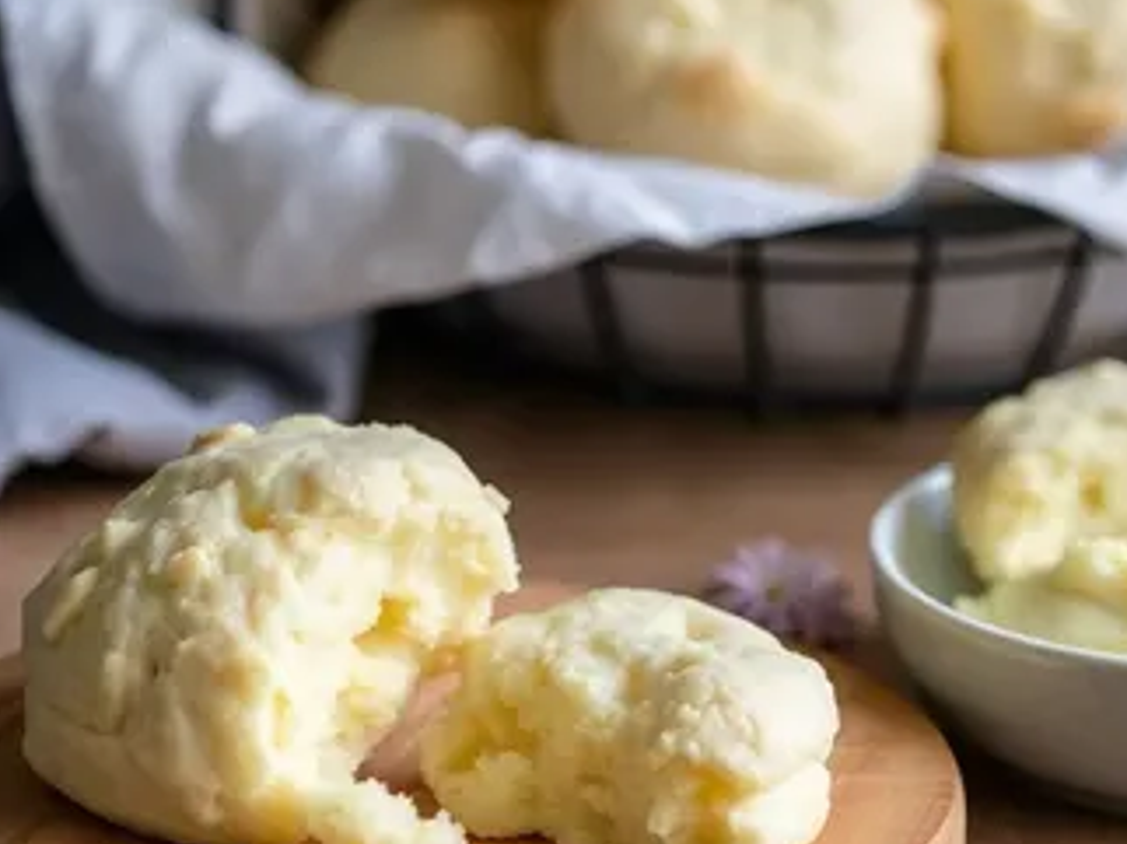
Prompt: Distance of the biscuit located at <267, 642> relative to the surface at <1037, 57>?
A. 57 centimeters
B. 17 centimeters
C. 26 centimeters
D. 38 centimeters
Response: C. 26 centimeters

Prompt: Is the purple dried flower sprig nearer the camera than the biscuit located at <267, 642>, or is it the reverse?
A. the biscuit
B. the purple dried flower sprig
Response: A. the biscuit

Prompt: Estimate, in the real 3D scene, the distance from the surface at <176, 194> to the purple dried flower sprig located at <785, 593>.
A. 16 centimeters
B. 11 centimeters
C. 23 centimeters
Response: A. 16 centimeters

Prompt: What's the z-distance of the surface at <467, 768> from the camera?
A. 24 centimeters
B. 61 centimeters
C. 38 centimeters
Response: B. 61 centimeters

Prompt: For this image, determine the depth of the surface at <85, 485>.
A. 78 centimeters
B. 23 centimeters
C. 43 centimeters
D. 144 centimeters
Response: A. 78 centimeters

